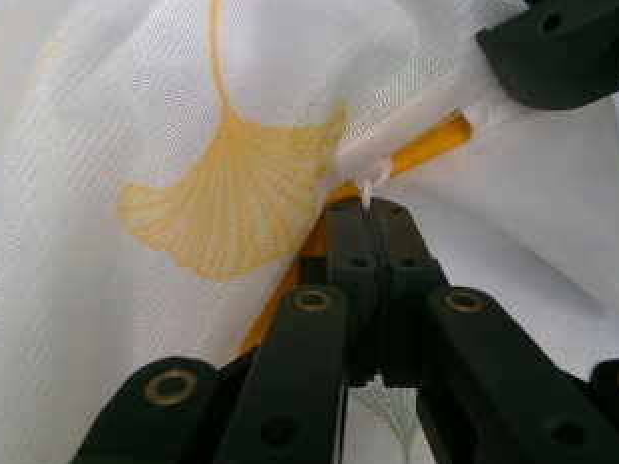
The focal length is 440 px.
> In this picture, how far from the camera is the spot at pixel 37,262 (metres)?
0.109 m or so.
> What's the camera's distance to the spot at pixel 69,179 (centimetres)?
The camera is 11.3 cm from the spot at pixel 69,179.
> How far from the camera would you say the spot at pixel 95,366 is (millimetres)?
105 mm from the camera.
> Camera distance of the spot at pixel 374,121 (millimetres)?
Roughly 98 mm.
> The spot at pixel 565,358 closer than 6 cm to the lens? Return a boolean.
false
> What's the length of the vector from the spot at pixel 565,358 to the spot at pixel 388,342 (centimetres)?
Around 9.0 cm, point to point.
